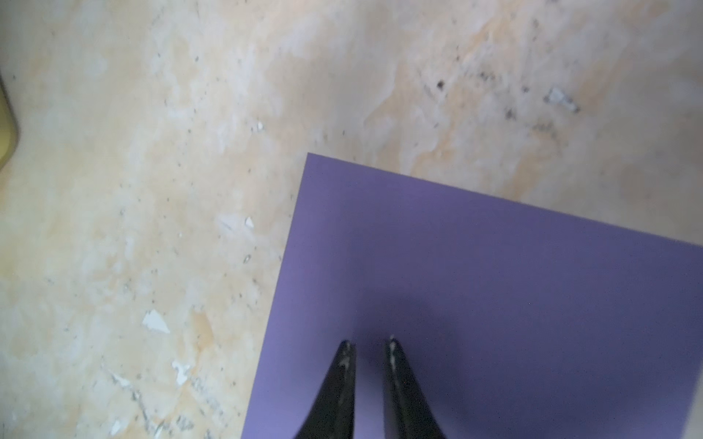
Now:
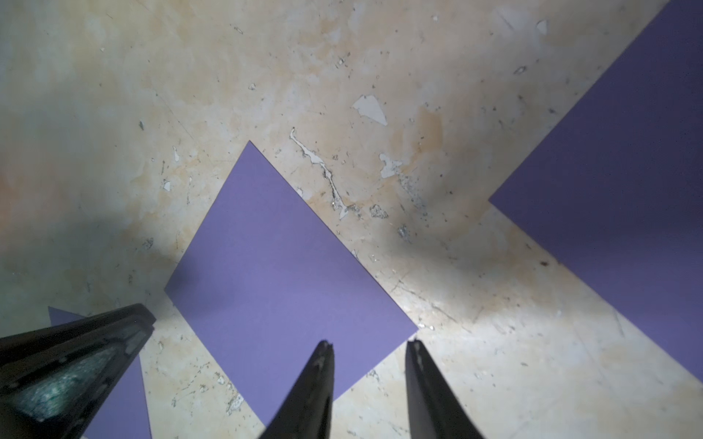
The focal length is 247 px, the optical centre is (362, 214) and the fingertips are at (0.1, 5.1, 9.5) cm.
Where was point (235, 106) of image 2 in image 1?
[55, 350]
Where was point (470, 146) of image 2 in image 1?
[234, 334]
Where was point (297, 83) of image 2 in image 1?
[98, 315]
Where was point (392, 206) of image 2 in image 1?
[193, 413]
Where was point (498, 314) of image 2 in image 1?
out of view
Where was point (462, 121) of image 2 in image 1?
[222, 313]
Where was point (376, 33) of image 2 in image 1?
[145, 256]
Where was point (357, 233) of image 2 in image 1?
out of view
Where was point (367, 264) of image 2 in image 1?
out of view
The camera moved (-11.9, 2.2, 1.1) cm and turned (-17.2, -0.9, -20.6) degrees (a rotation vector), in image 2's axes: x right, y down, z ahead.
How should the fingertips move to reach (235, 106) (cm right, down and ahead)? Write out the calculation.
Same point in image 1: (55, 350)
Lens distortion: small
Corrected for the turn = (55, 350) rotated by (17.2, 0.9, 20.6) degrees = (65, 161)
Disparity in x = 65 − 235 = -170 px
Pixels from centre = 65 − 362 = -297 px
Depth = (focal length × move right − pixels from centre × move ahead) ÷ disparity = (247 × (-11.9) − (-297) × 1.1) ÷ (-170) = (-2939.3 − (-326.7)) ÷ (-170) = -2612.6 ÷ (-170) = 15.4 cm
Right of the camera ≈ -7.9 cm
Down from the camera ≈ -6.3 cm
From the fingertips = (right, down, depth) − fingertips = (-7.9, -6.3, 15.4) − (0.1, 5.1, 9.5) = (-8.0, -11.4, 5.9) cm
Is that point where the fingertips would close? no
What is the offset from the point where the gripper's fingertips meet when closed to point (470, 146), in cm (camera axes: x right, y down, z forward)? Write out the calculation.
Same point in image 1: (234, 334)
Lens distortion: small
Corrected for the turn = (234, 334) rotated by (17.2, 0.9, 20.6) degrees = (228, 206)
Disparity in x = 228 − 470 = -242 px
Pixels from centre = 228 − 362 = -134 px
Depth = (focal length × move right − pixels from centre × move ahead) ÷ disparity = (247 × (-11.9) − (-134) × 1.1) ÷ (-242) = (-2939.3 − (-147.4)) ÷ (-242) = -2791.9 ÷ (-242) = 11.5 cm
Right of the camera ≈ 5.0 cm
Down from the camera ≈ -2.9 cm
From the fingertips = (right, down, depth) − fingertips = (5.0, -2.9, 11.5) − (0.1, 5.1, 9.5) = (4.9, -8.0, 2.0) cm
Is that point where the fingertips would close? no
